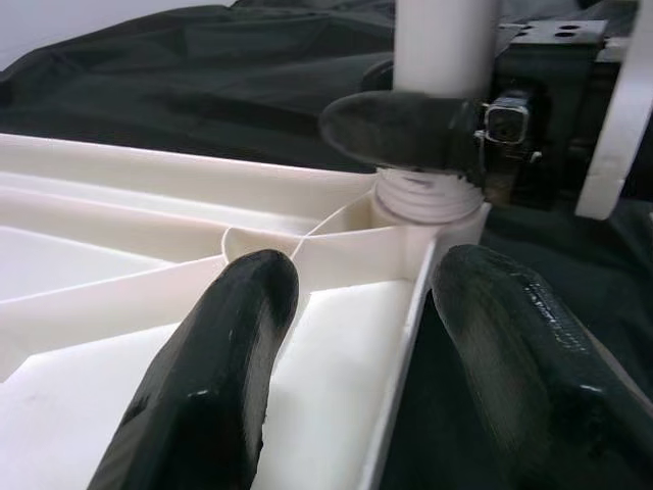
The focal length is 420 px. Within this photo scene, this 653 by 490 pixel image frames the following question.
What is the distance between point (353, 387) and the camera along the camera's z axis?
142mm

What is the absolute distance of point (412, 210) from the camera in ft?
0.537

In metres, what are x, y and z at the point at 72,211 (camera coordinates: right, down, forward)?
(-0.136, -0.017, 0.216)

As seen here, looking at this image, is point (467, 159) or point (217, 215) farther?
point (217, 215)

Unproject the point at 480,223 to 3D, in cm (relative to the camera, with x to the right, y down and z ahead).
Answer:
(6.0, -0.8, 17.0)

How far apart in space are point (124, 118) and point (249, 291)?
1.029 ft

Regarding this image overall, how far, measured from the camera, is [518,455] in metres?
0.065

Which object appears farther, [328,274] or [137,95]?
[137,95]

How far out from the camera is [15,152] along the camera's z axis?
24.9 cm

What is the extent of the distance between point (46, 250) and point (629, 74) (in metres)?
0.259

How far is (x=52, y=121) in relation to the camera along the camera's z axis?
33.6cm

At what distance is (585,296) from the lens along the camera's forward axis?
7.12 inches

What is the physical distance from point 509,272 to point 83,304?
169 millimetres

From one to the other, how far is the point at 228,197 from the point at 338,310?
3.39 inches

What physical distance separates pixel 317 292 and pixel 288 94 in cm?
21.9

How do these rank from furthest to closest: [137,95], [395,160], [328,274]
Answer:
[137,95], [328,274], [395,160]

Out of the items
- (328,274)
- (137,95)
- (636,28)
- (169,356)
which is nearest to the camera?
(169,356)

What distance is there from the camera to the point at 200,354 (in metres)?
0.061

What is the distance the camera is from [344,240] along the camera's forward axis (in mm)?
172

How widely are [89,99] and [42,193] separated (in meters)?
0.171

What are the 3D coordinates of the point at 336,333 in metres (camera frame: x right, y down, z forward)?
(0.002, 0.035, 0.162)

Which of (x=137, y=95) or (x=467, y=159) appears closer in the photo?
(x=467, y=159)

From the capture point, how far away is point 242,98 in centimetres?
34.2
